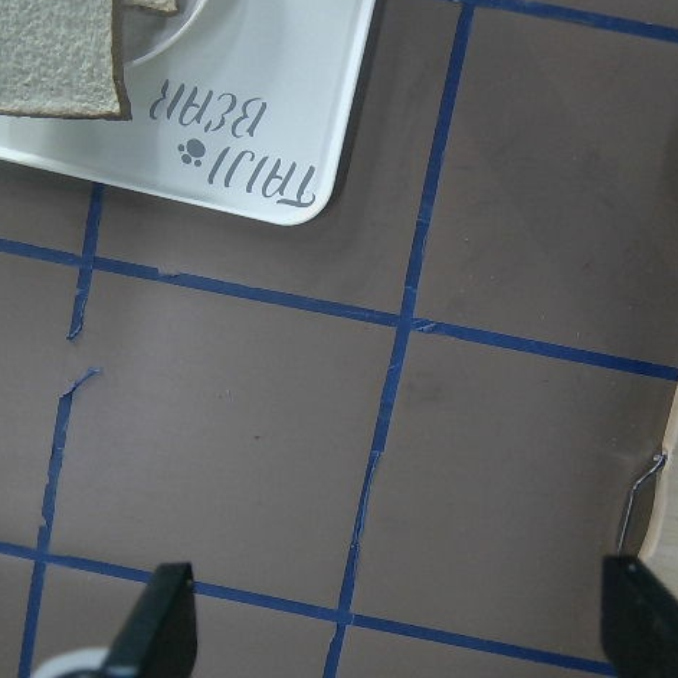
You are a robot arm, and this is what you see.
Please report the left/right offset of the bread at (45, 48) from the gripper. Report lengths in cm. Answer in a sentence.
The left-right offset of the bread at (45, 48) with respect to the end effector is 20.7 centimeters to the left.
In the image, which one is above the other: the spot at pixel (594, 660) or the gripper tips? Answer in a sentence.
In the image, the gripper tips are above the spot at pixel (594, 660).
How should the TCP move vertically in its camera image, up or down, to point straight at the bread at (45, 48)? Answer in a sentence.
The gripper, to aim squarely at the bread at (45, 48), must move in the image up.
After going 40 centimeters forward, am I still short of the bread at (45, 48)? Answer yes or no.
no
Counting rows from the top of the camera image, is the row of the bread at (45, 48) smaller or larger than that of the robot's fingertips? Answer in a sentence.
The row number is smaller for the bread at (45, 48).
